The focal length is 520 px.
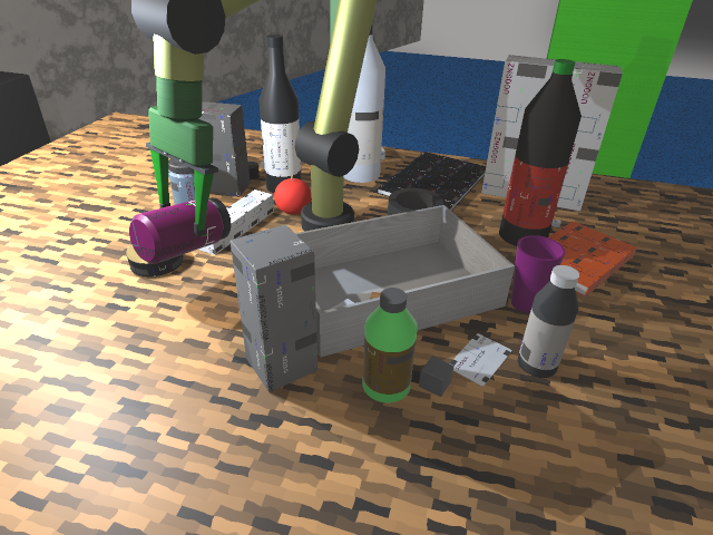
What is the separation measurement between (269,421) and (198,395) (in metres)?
0.099

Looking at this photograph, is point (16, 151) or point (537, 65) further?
point (16, 151)

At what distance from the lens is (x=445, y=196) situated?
3.495 ft

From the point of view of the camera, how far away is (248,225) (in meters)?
0.954

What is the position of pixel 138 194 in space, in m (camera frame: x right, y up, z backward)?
(-0.451, 0.151, -1.067)

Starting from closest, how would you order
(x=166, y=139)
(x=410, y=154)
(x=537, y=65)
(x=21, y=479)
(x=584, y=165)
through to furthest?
(x=21, y=479), (x=166, y=139), (x=537, y=65), (x=584, y=165), (x=410, y=154)

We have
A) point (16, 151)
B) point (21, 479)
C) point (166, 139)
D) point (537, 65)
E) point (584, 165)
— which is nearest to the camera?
point (21, 479)

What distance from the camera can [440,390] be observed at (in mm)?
634

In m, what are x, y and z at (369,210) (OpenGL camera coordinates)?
(0.026, 0.115, -1.034)

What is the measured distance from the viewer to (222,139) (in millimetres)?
999

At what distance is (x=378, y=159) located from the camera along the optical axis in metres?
1.127

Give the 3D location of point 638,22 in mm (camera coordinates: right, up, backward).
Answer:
(1115, 965, -2036)

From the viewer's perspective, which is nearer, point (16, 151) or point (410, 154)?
point (410, 154)

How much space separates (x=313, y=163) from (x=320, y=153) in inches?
1.22

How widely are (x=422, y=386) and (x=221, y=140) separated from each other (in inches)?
24.89

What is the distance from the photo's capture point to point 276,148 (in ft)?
3.362

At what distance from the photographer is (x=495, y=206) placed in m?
1.058

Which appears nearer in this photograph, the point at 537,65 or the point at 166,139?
the point at 166,139

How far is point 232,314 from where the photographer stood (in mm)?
761

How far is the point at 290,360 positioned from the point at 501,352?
0.290 m

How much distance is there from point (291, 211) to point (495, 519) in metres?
0.647

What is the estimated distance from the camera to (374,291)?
0.810 m

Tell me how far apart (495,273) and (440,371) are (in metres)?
0.186
